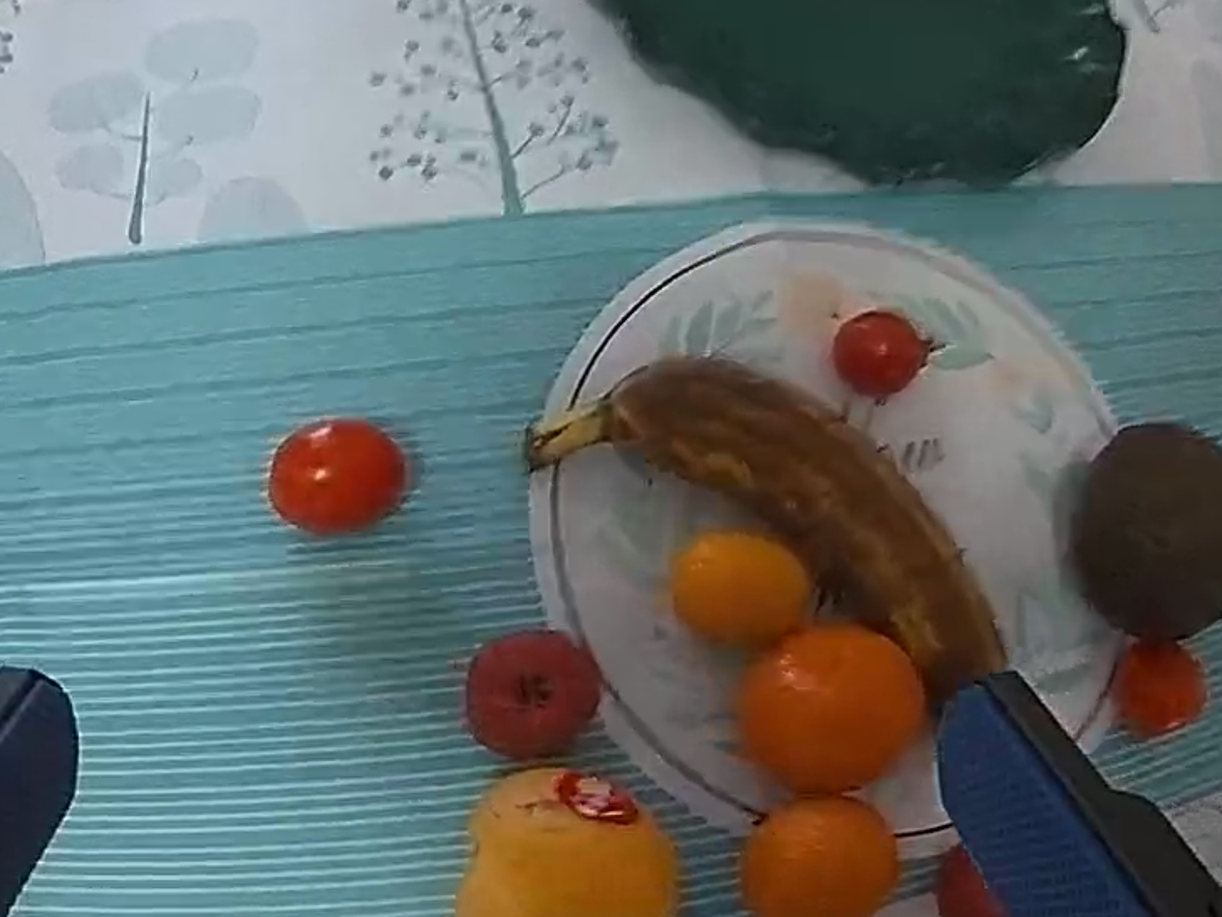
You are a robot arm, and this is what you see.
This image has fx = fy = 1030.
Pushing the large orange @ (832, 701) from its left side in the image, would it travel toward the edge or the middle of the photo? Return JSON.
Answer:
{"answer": "the edge"}
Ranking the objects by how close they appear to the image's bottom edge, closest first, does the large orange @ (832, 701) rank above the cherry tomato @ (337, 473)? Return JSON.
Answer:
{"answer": "yes"}
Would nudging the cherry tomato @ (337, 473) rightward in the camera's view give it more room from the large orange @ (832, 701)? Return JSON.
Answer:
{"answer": "no"}
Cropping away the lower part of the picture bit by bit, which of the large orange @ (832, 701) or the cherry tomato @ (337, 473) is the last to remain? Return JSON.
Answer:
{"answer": "the cherry tomato"}
